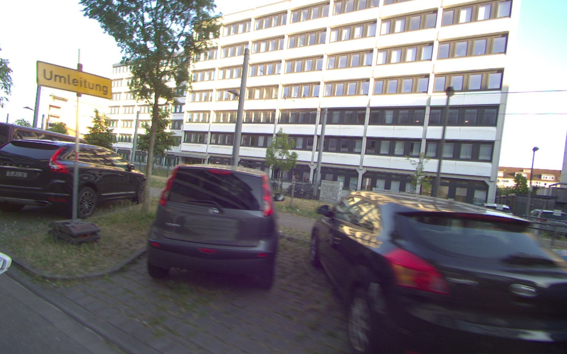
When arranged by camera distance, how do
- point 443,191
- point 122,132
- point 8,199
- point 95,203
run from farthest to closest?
1. point 122,132
2. point 443,191
3. point 95,203
4. point 8,199

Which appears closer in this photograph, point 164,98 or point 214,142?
point 164,98

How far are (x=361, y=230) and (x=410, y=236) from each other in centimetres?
74

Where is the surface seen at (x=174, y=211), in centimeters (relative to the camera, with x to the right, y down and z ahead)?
(-130, 30, 344)

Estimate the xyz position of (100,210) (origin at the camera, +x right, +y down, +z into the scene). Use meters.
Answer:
(-4.98, 0.67, 7.89)

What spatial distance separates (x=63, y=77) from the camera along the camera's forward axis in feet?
14.4

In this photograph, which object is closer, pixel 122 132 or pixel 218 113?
pixel 218 113

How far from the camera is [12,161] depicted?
5749 mm

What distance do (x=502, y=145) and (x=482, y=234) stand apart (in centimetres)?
2965

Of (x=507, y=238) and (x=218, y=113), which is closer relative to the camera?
(x=507, y=238)

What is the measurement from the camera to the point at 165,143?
121 ft

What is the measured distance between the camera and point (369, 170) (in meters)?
31.8

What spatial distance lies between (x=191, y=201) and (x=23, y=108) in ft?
98.6

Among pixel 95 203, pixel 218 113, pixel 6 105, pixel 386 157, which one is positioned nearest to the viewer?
pixel 95 203

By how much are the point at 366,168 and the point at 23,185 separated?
29.9 meters

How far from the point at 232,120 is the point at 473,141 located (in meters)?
34.2

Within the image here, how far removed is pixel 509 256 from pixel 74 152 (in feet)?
17.7

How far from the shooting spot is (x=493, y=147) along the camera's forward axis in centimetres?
2637

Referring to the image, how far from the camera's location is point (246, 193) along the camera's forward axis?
3.78 m

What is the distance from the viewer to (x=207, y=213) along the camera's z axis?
340cm

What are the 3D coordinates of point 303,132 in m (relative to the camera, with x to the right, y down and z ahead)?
(2.34, -6.22, 35.94)

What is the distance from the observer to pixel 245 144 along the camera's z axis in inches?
1614

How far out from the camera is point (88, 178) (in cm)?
663
